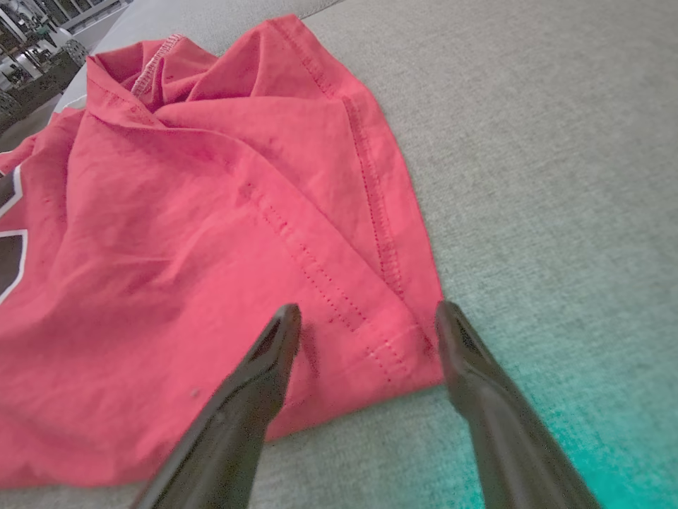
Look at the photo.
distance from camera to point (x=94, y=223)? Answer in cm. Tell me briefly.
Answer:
Looks like 14.2cm.
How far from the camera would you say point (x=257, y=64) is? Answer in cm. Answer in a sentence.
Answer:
The camera is 18.5cm from point (x=257, y=64).
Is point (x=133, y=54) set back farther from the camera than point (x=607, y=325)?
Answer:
yes
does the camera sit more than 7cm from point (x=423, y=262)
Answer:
yes
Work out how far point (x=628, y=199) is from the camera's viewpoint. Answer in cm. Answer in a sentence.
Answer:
I'd say 10.0cm.
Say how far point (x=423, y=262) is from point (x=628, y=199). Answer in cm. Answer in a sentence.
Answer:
It's about 6.4cm.
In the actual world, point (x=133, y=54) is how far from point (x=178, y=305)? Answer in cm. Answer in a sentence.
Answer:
That's roughly 18.4cm.
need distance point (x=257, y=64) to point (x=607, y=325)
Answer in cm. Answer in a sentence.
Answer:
They're about 18.7cm apart.
